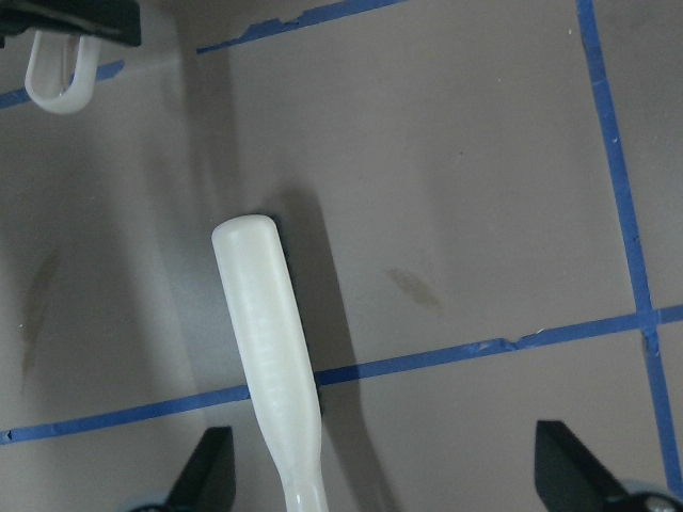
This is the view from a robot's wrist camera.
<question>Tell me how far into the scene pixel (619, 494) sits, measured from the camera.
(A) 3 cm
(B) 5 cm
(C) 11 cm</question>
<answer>(C)</answer>
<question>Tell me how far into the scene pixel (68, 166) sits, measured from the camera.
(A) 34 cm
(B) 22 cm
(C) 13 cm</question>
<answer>(A)</answer>
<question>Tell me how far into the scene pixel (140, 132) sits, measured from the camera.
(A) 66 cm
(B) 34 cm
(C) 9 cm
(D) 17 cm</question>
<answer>(B)</answer>
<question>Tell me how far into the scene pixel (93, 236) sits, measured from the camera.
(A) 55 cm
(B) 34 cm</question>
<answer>(B)</answer>
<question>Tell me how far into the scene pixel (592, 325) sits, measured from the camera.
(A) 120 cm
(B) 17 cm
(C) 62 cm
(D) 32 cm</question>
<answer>(D)</answer>
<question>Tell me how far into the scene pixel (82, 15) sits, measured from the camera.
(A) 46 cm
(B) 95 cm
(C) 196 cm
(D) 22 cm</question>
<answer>(D)</answer>
